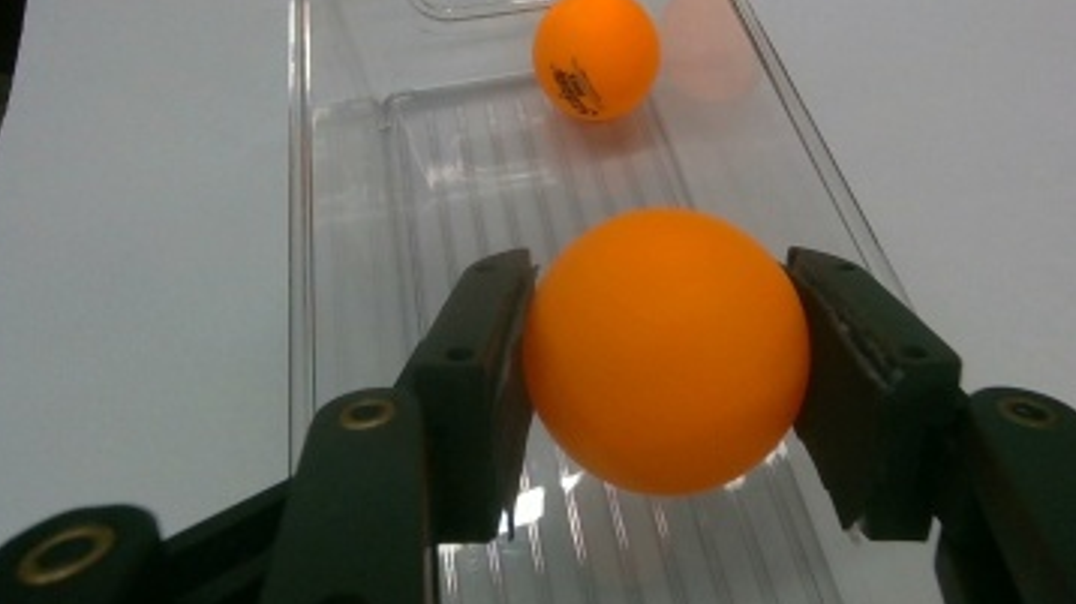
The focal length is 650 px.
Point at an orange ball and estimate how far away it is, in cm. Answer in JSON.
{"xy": [596, 49], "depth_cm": 19.1}
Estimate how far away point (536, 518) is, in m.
0.161
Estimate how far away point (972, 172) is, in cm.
21.6
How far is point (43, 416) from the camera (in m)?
0.176
